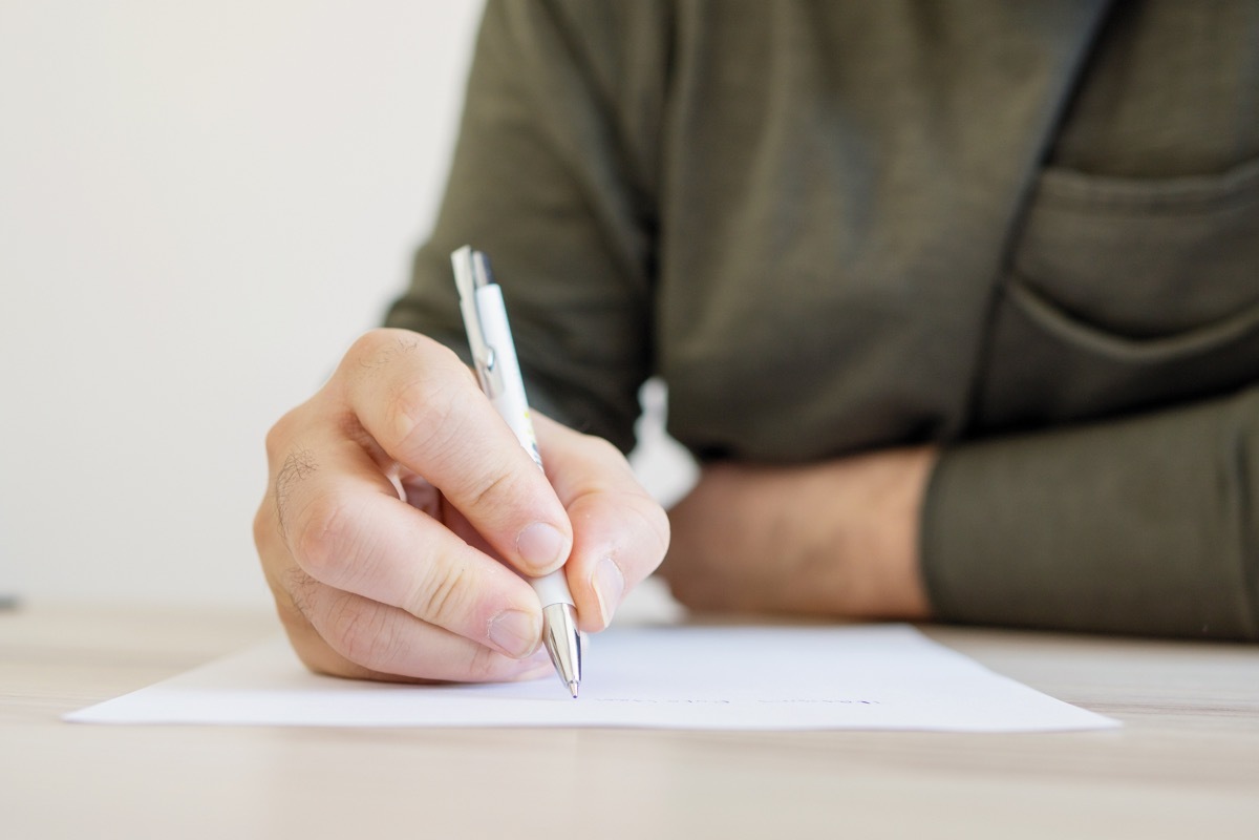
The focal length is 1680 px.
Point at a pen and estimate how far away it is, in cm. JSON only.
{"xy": [523, 427], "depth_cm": 38.2}
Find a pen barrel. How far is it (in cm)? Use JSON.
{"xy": [511, 407], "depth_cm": 38.3}
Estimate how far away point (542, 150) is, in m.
0.582
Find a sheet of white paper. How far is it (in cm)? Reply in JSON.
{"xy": [634, 686], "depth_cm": 37.2}
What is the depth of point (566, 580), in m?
0.363
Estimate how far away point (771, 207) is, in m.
0.563
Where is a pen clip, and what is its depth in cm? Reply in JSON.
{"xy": [471, 311], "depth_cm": 39.2}
